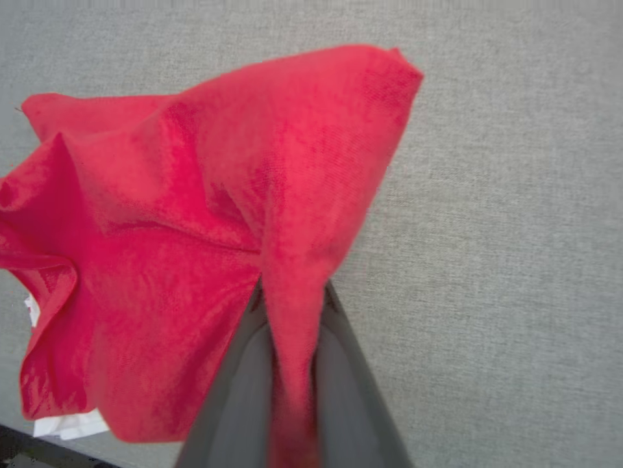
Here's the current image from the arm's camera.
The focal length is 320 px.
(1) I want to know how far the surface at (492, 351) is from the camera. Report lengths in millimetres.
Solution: Looks like 164 millimetres.
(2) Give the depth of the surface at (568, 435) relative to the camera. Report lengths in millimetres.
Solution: Roughly 156 millimetres from the viewpoint.
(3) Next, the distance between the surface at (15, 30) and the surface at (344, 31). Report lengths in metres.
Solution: Just about 0.260 metres.
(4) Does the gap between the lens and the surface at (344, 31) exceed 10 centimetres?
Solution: yes
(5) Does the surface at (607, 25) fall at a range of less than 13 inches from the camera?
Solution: yes
